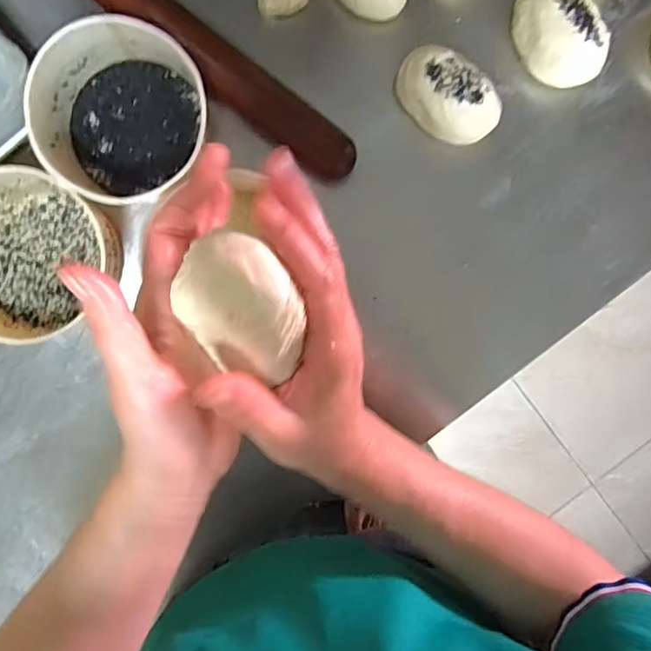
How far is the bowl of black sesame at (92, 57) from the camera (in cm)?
43.1
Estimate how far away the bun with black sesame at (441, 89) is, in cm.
44.3
